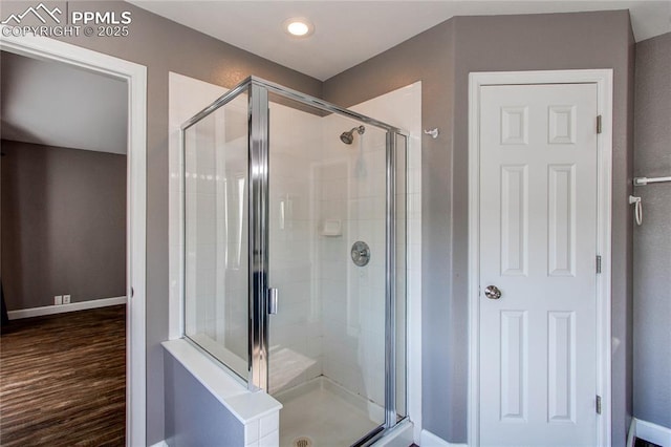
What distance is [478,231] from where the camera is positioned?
1.76m

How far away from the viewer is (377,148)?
2072mm

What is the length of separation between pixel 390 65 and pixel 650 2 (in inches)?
53.1

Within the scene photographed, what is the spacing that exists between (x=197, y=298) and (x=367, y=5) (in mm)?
1895

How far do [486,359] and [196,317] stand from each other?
65.8 inches

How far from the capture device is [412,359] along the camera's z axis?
77.5 inches

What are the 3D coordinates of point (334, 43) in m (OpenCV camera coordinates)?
(0.00, -1.19, 2.07)

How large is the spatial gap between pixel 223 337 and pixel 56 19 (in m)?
1.72

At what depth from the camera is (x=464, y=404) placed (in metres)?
1.76

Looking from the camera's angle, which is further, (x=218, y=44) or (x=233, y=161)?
(x=218, y=44)

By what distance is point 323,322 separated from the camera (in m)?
2.48

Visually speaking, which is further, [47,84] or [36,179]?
[36,179]

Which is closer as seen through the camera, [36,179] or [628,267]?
[628,267]

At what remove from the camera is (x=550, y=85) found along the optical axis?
172 cm

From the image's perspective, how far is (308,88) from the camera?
8.47 feet

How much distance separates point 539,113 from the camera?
173cm

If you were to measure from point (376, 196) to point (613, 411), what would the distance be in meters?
1.74

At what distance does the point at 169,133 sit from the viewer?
1.79 meters

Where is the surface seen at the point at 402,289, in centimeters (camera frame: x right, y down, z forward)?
(43, 42, 202)

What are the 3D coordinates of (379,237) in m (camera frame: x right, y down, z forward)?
(0.29, 0.09, 2.11)

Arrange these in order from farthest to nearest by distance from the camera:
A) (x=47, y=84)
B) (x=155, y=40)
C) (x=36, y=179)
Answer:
1. (x=36, y=179)
2. (x=47, y=84)
3. (x=155, y=40)

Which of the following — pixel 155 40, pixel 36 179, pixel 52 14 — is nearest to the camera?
pixel 52 14

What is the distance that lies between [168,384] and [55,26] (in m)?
1.85
